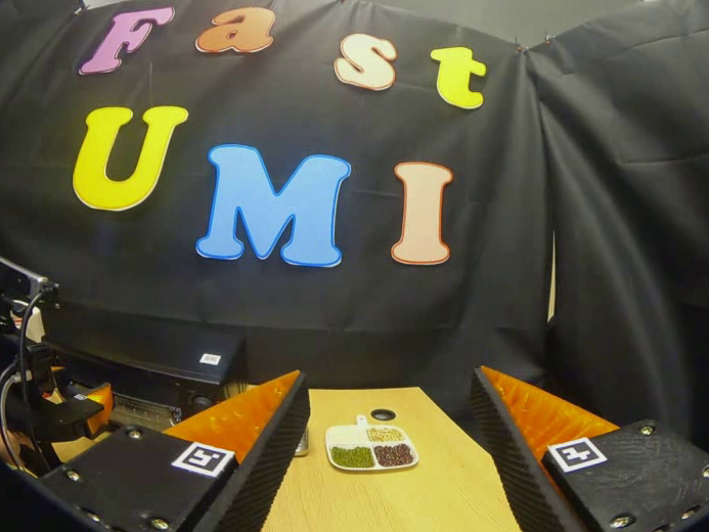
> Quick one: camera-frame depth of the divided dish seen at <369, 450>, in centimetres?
47.9
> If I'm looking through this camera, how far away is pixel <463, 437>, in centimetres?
52.7
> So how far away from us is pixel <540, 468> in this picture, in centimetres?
6.7
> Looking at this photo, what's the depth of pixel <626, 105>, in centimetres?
56.4
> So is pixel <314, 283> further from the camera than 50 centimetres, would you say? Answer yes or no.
yes
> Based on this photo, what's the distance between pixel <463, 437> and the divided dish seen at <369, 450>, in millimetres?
188
